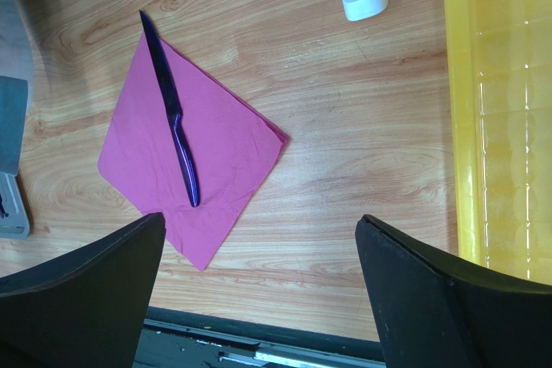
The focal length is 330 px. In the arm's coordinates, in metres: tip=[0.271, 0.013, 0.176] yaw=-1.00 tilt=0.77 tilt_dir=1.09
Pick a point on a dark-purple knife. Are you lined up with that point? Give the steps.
Dark-purple knife: pixel (162, 70)
Spot straight below the gripper: (339, 163)
Offset right in the image ≈ -0.189 m
Offset up in the image ≈ 0.087 m
Image right, in the arm's axes = (cos(yaw), sin(yaw)) = (cos(-1.00), sin(-1.00)) = (0.540, -0.841)
Image up, in the arm's axes = (-sin(yaw), cos(yaw)) = (0.841, 0.540)
Move = offset right × image right + offset up × image up = -0.189 × (0.540, -0.841) + 0.087 × (0.841, 0.540) = (-0.029, 0.206) m
New position = tip + move = (0.271, 0.013) + (-0.029, 0.206) = (0.242, 0.219) m
Length of the move = √((-0.029)² + 0.206²) = 0.208 m
Lined up (within 0.02 m)? 0.208 ≥ 0.02, so no
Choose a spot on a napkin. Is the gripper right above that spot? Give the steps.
Napkin: pixel (237, 142)
Spot straight below the gripper: (339, 163)
Offset right in the image ≈ -0.103 m
Offset up in the image ≈ 0.014 m
Image right, in the arm's axes = (cos(yaw), sin(yaw)) = (cos(-1.00), sin(-1.00)) = (0.540, -0.841)
Image up, in the arm's axes = (-sin(yaw), cos(yaw)) = (0.841, 0.540)
Move = offset right × image right + offset up × image up = -0.103 × (0.540, -0.841) + 0.014 × (0.841, 0.540) = (-0.044, 0.094) m
New position = tip + move = (0.271, 0.013) + (-0.044, 0.094) = (0.227, 0.107) m
Length of the move = √((-0.044)² + 0.094²) = 0.104 m
Lined up (within 0.02 m)? 0.104 ≥ 0.02, so no
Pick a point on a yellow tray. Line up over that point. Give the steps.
Yellow tray: pixel (519, 40)
Spot straight below the gripper: (339, 163)
Offset right in the image ≈ 0.116 m
Offset up in the image ≈ 0.092 m
Image right, in the arm's axes = (cos(yaw), sin(yaw)) = (cos(-1.00), sin(-1.00)) = (0.540, -0.841)
Image up, in the arm's axes = (-sin(yaw), cos(yaw)) = (0.841, 0.540)
Move = offset right × image right + offset up × image up = 0.116 × (0.540, -0.841) + 0.092 × (0.841, 0.540) = (0.140, -0.048) m
New position = tip + move = (0.271, 0.013) + (0.140, -0.048) = (0.411, -0.035) m
Length of the move = √(0.140² + (-0.048)²) = 0.148 m
Lined up before moving (within 0.02 m)? 0.148 ≥ 0.02, so no
